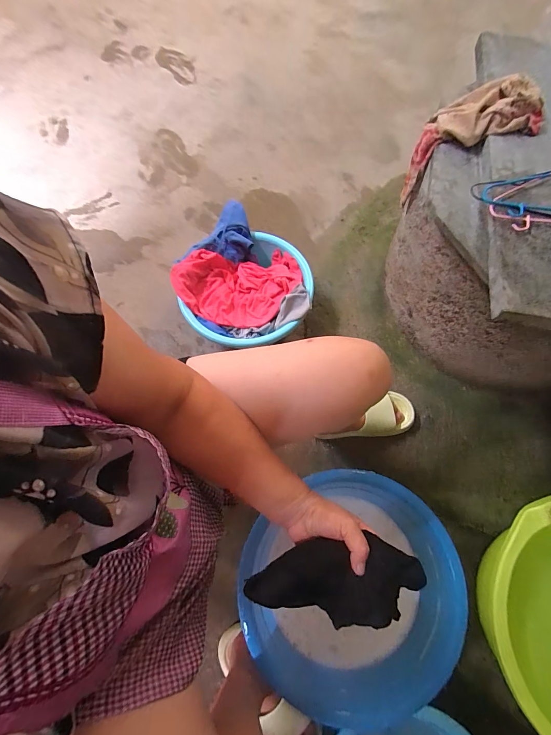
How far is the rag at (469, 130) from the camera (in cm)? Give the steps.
Opposite edges: (404, 178), (543, 99)
True size ≈ 29.6 cm
Apparent size = √((543 − 404)² + (178 − 99)²) = 160 px
Focal length ≈ 330 px
Depth = focal length × true size ÷ apparent size = 330 × 29.6 ÷ 160 = 61.0 cm
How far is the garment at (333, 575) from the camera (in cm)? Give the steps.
Opposite edges: (252, 575), (398, 620)
True size ≈ 17.0 cm
Apparent size = √((398 − 252)² + (620 − 575)²) = 153 px
Depth = focal length × true size ÷ apparent size = 330 × 17.0 ÷ 153 = 36.7 cm
